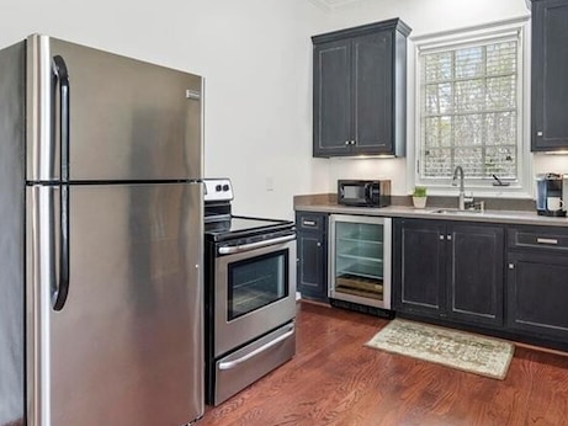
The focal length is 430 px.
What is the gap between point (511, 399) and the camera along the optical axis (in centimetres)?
240

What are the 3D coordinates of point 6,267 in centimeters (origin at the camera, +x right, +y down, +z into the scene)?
(-103, 20, 163)

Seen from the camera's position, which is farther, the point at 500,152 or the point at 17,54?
the point at 500,152

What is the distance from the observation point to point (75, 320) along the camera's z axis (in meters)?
1.61

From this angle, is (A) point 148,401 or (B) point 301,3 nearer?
(A) point 148,401

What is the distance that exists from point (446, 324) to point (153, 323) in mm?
2531

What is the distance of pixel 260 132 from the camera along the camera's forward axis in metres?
3.76

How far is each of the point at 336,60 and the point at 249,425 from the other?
3396 millimetres

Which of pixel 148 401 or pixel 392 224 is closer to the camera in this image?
pixel 148 401

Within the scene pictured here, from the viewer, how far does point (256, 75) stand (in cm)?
371

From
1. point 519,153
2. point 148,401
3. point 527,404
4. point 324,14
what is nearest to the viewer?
point 148,401

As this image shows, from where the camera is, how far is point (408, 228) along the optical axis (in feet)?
11.8

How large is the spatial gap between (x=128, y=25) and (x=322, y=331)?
2590 mm

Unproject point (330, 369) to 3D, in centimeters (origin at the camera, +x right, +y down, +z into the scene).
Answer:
(30, 101, 279)

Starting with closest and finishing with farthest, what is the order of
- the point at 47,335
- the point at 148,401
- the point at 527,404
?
the point at 47,335, the point at 148,401, the point at 527,404

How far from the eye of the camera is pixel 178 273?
2.00m

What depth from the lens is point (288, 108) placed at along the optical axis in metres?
4.14

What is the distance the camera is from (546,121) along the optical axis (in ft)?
10.4

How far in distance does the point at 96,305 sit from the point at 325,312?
262 centimetres

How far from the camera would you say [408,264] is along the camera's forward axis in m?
3.61

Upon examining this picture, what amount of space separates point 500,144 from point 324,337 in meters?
2.31

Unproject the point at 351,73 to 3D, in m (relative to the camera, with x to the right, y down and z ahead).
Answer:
(0.67, -1.37, 4.19)

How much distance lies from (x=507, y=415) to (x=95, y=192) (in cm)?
227
